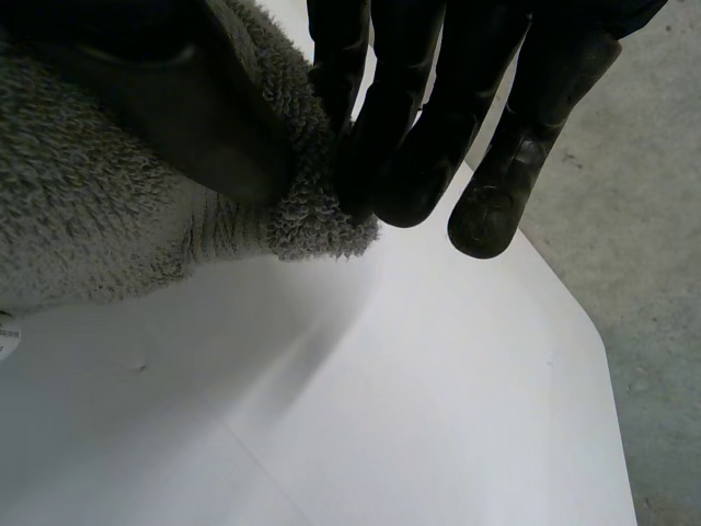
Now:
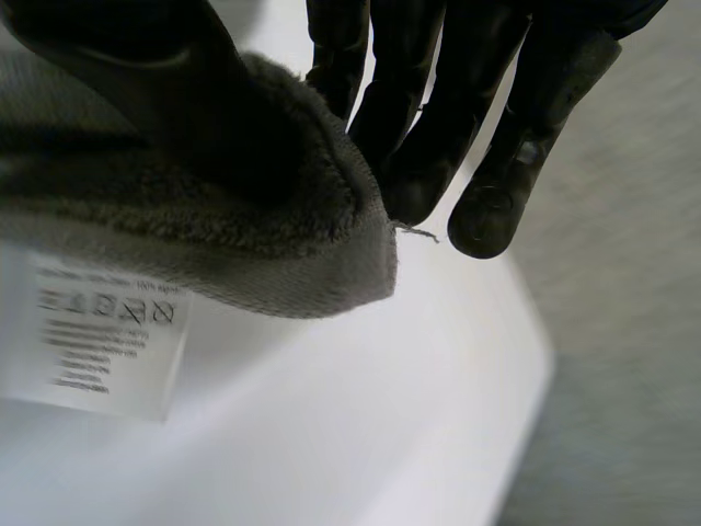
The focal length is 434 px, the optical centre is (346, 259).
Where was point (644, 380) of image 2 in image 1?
[692, 332]
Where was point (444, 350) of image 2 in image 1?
[522, 343]
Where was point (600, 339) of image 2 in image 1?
[638, 301]
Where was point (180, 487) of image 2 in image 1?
out of view
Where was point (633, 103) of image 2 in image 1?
[623, 61]
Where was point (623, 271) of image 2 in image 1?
[647, 227]
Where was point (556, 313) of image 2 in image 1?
[588, 286]
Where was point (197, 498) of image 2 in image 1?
out of view
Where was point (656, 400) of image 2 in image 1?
out of view
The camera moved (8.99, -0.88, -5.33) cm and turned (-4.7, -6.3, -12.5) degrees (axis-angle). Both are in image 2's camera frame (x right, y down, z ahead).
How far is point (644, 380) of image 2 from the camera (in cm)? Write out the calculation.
Same point in image 1: (692, 332)
Lens distortion: small
Without the rotation = (692, 332) rotated by (4.7, 6.3, 12.5) degrees = (747, 385)
Disparity in x = 747 - 644 = 103 px
Pixels from centre = 747 - 346 = 401 px
Depth = (focal length × move right - pixels from centre × move ahead) / disparity = (434 × 8.99 - 401 × (-5.33)) / 103 = (3901.66 - (-2137.33)) / 103 = 6038.99 / 103 = 58.6 cm
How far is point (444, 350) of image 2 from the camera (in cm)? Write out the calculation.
Same point in image 1: (522, 343)
Lens distortion: small
Without the rotation = (522, 343) rotated by (4.7, 6.3, 12.5) degrees = (557, 352)
Disparity in x = 557 - 444 = 113 px
Pixels from centre = 557 - 346 = 211 px
Depth = (focal length × move right - pixels from centre × move ahead) / disparity = (434 × 8.99 - 211 × (-5.33)) / 113 = (3901.66 - (-1124.63)) / 113 = 5026.29 / 113 = 44.5 cm
